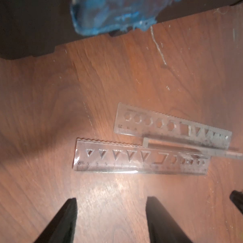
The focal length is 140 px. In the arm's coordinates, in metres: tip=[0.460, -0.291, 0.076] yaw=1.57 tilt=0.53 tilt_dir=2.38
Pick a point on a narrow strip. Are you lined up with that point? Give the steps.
Narrow strip: at (195, 150)
Where the gripper would land: (93, 168)
Gap right in the image ≈ 0.153 m
Gap up in the image ≈ 0.002 m
Image right, in the arm's axes = (cos(yaw), sin(yaw)) = (cos(1.57), sin(1.57)) = (0.001, 1.000)
Image up, in the arm's axes = (-sin(yaw), cos(yaw)) = (-1.000, 0.001)
Move = gap right * image right + gap up * image up = 0.153 * (0.001, 1.000) + 0.002 * (-1.000, 0.001) = (-0.002, 0.153) m
New position = tip + move = (0.460, -0.291) + (-0.002, 0.153) = (0.458, -0.138) m
Distance to move = sqrt((-0.002)^2 + 0.153^2) = 0.153 m
Lined up (within 0.02 m)? 0.153 >= 0.02, so no
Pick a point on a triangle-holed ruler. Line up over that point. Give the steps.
Triangle-holed ruler: at (140, 161)
Where the gripper would land: (93, 168)
Gap right in the image ≈ 0.058 m
Gap up in the image ≈ 0.000 m
Image right, in the arm's axes = (cos(yaw), sin(yaw)) = (cos(1.57), sin(1.57)) = (0.001, 1.000)
Image up, in the arm's axes = (-sin(yaw), cos(yaw)) = (-1.000, 0.001)
Move = gap right * image right + gap up * image up = 0.058 * (0.001, 1.000) + 0.000 * (-1.000, 0.001) = (0.000, 0.058) m
New position = tip + move = (0.460, -0.291) + (0.000, 0.058) = (0.460, -0.233) m
Distance to move = sqrt(0.000^2 + 0.058^2) = 0.058 m
Lined up before moving (within 0.02 m)? 0.058 >= 0.02, so no
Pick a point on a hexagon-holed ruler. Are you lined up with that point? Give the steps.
Hexagon-holed ruler: at (171, 126)
Where the gripper would land: (93, 168)
Gap right in the image ≈ 0.105 m
Gap up in the image ≈ 0.038 m
Image right, in the arm's axes = (cos(yaw), sin(yaw)) = (cos(1.57), sin(1.57)) = (0.001, 1.000)
Image up, in the arm's axes = (-sin(yaw), cos(yaw)) = (-1.000, 0.001)
Move = gap right * image right + gap up * image up = 0.105 * (0.001, 1.000) + 0.038 * (-1.000, 0.001) = (-0.038, 0.105) m
New position = tip + move = (0.460, -0.291) + (-0.038, 0.105) = (0.422, -0.186) m
Distance to move = sqrt((-0.038)^2 + 0.105^2) = 0.112 m
Lined up (within 0.02 m)? 0.112 >= 0.02, so no
